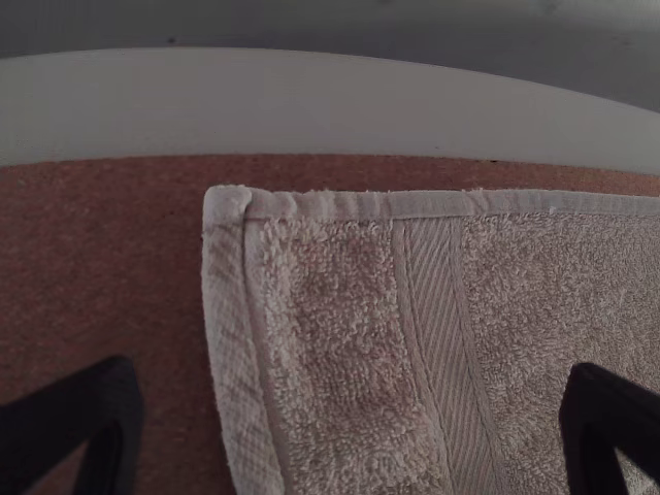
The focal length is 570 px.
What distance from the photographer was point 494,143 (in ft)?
0.759

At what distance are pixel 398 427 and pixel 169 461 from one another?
69 millimetres

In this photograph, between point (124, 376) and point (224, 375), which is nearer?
point (124, 376)

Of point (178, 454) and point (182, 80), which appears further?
point (182, 80)

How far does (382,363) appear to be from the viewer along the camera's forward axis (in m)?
0.169

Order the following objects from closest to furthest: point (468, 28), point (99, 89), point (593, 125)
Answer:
point (99, 89), point (593, 125), point (468, 28)

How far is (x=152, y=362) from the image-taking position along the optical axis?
13.9cm

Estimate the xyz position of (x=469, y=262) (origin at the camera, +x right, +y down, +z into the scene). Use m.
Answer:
(0.040, 0.002, 0.199)

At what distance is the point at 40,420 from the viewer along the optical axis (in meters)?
0.064

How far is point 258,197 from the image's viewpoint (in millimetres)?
171

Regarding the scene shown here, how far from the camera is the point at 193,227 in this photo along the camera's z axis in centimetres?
15.9

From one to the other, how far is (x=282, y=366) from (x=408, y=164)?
0.090 meters

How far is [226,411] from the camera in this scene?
0.470ft

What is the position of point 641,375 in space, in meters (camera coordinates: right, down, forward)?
(0.130, 0.054, 0.223)

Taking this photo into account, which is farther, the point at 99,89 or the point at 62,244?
the point at 99,89

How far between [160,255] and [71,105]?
61mm

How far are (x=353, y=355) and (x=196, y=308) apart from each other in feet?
0.157

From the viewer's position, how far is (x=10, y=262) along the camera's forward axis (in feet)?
0.426

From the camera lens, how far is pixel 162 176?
0.525 ft

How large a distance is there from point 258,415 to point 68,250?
70mm

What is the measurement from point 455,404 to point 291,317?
60 millimetres

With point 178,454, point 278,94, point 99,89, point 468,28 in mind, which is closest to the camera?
point 178,454

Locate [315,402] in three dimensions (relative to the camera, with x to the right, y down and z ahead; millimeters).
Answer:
(-11, 41, 155)
